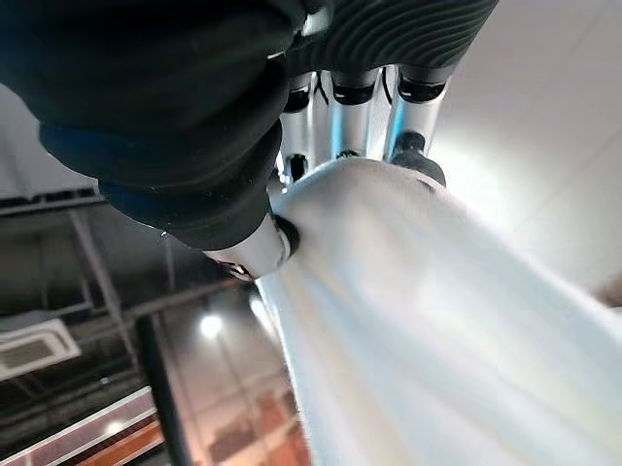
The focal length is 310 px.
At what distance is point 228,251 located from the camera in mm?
97

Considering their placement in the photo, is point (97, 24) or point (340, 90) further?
point (340, 90)

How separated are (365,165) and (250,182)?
61mm

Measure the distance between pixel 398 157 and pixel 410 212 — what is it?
0.136ft

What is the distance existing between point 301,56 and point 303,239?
60 mm

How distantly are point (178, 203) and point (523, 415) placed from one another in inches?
4.36

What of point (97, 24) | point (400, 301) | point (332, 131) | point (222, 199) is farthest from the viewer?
point (332, 131)

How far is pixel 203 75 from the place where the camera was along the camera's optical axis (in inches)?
1.98

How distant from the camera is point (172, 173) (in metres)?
0.061

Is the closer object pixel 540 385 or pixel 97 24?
pixel 97 24

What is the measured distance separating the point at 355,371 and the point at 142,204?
81mm

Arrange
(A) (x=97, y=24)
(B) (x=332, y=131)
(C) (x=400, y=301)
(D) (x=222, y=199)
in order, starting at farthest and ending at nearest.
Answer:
(B) (x=332, y=131) > (C) (x=400, y=301) > (D) (x=222, y=199) > (A) (x=97, y=24)

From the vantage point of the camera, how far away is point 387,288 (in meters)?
0.104

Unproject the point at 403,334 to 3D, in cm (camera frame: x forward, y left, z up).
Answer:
(9.9, -3.4, -2.8)

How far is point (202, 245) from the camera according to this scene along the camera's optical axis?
0.306 ft

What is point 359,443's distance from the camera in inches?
3.74

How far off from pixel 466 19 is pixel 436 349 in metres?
0.094

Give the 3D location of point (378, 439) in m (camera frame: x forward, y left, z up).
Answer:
(0.094, -0.025, -0.058)

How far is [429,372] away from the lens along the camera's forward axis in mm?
96

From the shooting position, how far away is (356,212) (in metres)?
0.113

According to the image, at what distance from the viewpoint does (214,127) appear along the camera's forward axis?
58mm

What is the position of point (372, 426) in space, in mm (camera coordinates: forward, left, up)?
(95, -24, -55)

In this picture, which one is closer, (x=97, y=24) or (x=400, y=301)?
(x=97, y=24)
